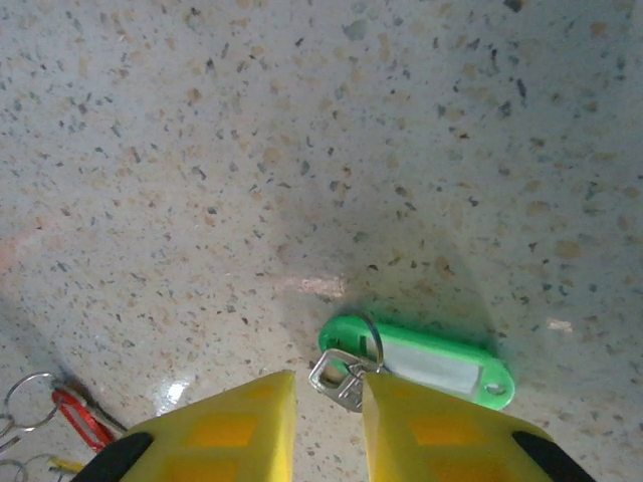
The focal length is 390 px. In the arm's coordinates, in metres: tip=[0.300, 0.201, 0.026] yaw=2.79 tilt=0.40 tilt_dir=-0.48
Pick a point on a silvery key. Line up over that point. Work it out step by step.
Silvery key: pixel (341, 375)
Where the gripper would land: (347, 357)
Offset right in the picture ≈ -0.003 m
Offset up in the picture ≈ -0.010 m
Picture right, in the arm's axes = (cos(yaw), sin(yaw)) = (cos(2.79), sin(2.79)) = (-0.939, 0.344)
Picture up, in the arm's axes = (-sin(yaw), cos(yaw)) = (-0.344, -0.939)
Move = offset right × picture right + offset up × picture up = -0.003 × (-0.939, 0.344) + (-0.010) × (-0.344, -0.939) = (0.006, 0.008) m
New position = tip + move = (0.300, 0.201) + (0.006, 0.008) = (0.306, 0.209) m
Distance to move = √(0.006² + 0.008²) = 0.010 m
Lined up to begin with (within 0.02 m)? 0.010 < 0.02, so yes
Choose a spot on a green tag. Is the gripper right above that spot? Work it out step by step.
Green tag: pixel (432, 363)
Where the gripper would land: (347, 357)
Offset right in the picture ≈ 0.021 m
Offset up in the picture ≈ 0.003 m
Picture right, in the arm's axes = (cos(yaw), sin(yaw)) = (cos(2.79), sin(2.79)) = (-0.939, 0.344)
Picture up, in the arm's axes = (-sin(yaw), cos(yaw)) = (-0.344, -0.939)
Move = offset right × picture right + offset up × picture up = 0.021 × (-0.939, 0.344) + 0.003 × (-0.344, -0.939) = (-0.021, 0.004) m
New position = tip + move = (0.300, 0.201) + (-0.021, 0.004) = (0.279, 0.205) m
Distance to move = √((-0.021)² + 0.004²) = 0.021 m
Lined up (within 0.02 m)? 0.021 ≥ 0.02, so no
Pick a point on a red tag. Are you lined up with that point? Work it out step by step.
Red tag: pixel (79, 416)
Where the gripper would land: (347, 357)
Offset right in the picture ≈ -0.138 m
Offset up in the picture ≈ -0.082 m
Picture right, in the arm's axes = (cos(yaw), sin(yaw)) = (cos(2.79), sin(2.79)) = (-0.939, 0.344)
Picture up, in the arm's axes = (-sin(yaw), cos(yaw)) = (-0.344, -0.939)
Move = offset right × picture right + offset up × picture up = -0.138 × (-0.939, 0.344) + (-0.082) × (-0.344, -0.939) = (0.158, 0.030) m
New position = tip + move = (0.300, 0.201) + (0.158, 0.030) = (0.458, 0.231) m
Distance to move = √(0.158² + 0.030²) = 0.161 m
Lined up (within 0.02 m)? 0.161 ≥ 0.02, so no
